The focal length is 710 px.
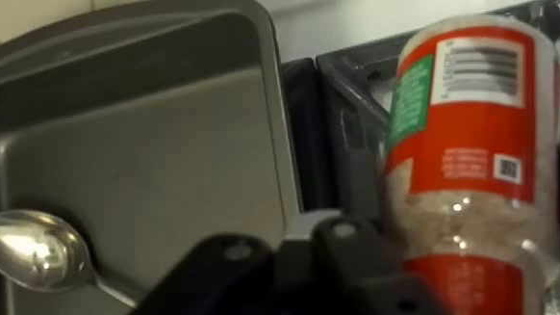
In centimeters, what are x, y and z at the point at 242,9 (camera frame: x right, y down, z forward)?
(-1.5, -6.3, 29.7)

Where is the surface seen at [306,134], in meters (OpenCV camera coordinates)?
(0.014, -0.012, 0.355)

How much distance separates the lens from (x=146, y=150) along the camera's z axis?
0.371 m

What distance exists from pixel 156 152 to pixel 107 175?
3.3 centimetres

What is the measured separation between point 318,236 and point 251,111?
225 mm

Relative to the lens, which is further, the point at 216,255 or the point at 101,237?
the point at 101,237

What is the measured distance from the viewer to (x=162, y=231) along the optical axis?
1.202 feet

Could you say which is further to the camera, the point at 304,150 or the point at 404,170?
the point at 304,150

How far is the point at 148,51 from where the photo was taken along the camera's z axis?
1.089 ft

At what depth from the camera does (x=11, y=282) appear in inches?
16.06

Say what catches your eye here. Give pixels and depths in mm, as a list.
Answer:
- orange bottle [469,130]: 150 mm

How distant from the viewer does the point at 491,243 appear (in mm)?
141

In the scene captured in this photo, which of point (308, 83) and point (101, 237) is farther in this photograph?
point (101, 237)

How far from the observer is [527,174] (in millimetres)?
147

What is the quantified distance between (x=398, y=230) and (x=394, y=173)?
14 millimetres

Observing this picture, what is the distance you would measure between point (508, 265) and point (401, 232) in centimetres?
2.3

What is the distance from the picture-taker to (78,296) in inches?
15.14

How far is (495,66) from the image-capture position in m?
0.158
